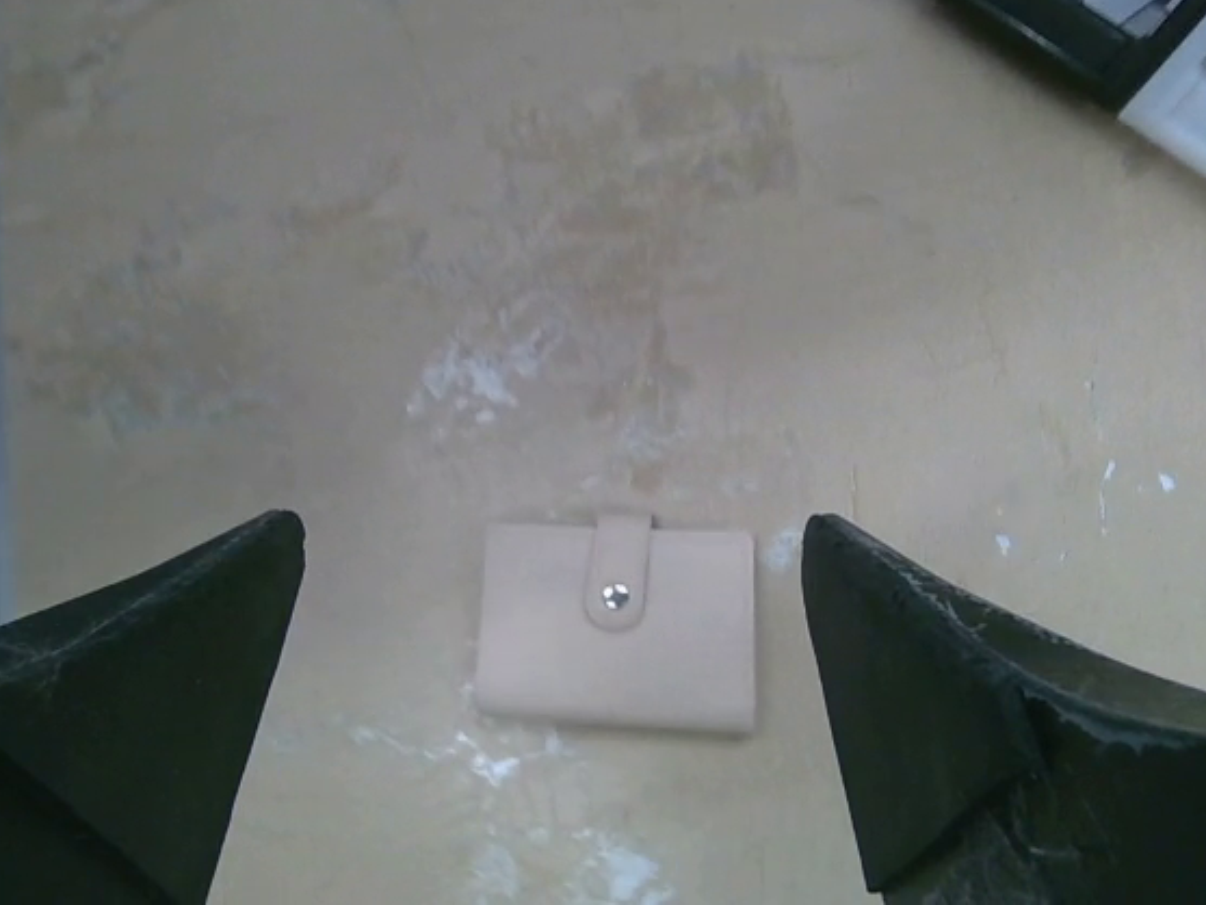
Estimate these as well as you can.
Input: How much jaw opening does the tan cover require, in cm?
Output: 10.4
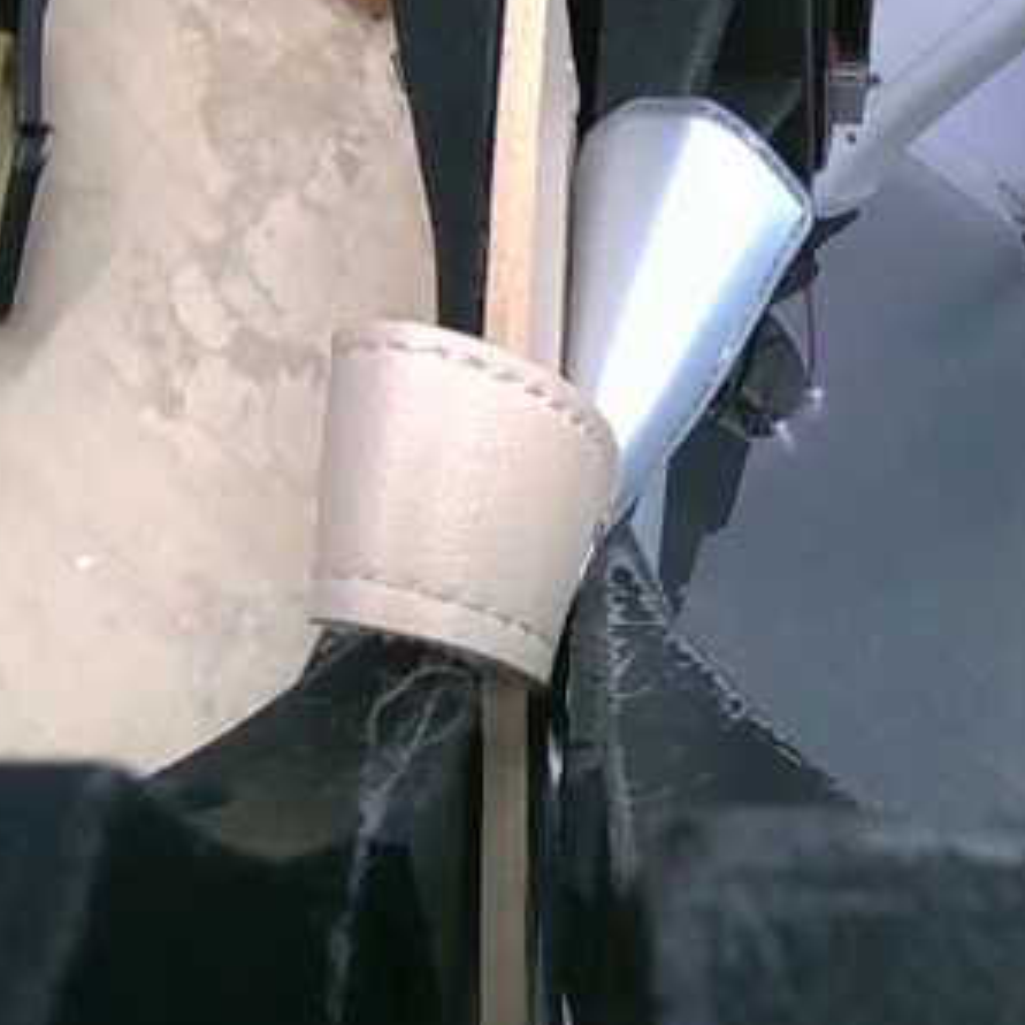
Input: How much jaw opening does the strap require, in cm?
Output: 2.3
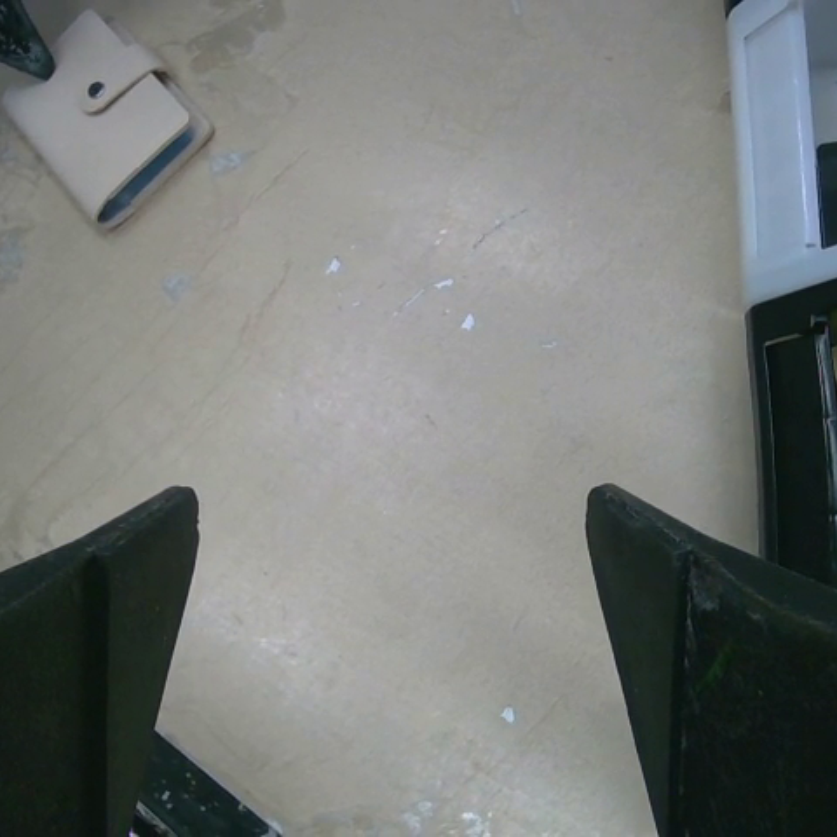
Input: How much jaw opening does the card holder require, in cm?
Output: 7.9
